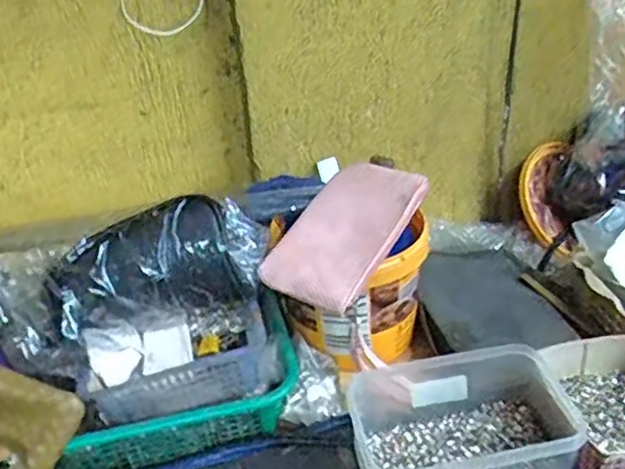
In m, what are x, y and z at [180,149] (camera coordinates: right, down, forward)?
(-0.165, -0.106, 0.830)

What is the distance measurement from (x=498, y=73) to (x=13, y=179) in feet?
2.028

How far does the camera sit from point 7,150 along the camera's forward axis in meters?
0.792

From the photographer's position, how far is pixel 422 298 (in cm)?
78.3

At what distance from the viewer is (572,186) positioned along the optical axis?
0.875m

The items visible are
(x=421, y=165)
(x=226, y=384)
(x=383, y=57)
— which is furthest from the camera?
(x=421, y=165)

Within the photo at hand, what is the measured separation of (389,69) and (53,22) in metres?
0.382

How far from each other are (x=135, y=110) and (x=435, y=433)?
0.505 metres

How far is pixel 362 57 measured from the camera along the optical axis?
2.551 feet

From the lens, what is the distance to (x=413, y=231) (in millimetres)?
760

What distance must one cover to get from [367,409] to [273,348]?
11.7 cm

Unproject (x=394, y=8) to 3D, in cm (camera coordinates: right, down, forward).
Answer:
(9.5, -26.2, 75.6)

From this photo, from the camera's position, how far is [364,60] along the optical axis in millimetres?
779

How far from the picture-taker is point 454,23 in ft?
2.514

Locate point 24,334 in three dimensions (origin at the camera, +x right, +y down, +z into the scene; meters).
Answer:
(-0.269, 0.094, 0.626)

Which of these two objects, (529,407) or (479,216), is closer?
(529,407)

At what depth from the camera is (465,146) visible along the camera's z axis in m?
0.858

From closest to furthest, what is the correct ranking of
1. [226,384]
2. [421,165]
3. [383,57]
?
[226,384], [383,57], [421,165]

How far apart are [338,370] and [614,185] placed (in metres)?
0.442

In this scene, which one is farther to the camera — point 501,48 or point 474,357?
point 501,48

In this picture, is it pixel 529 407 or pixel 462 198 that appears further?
pixel 462 198

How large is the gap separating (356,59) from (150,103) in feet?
0.832

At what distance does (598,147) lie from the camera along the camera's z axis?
861 mm
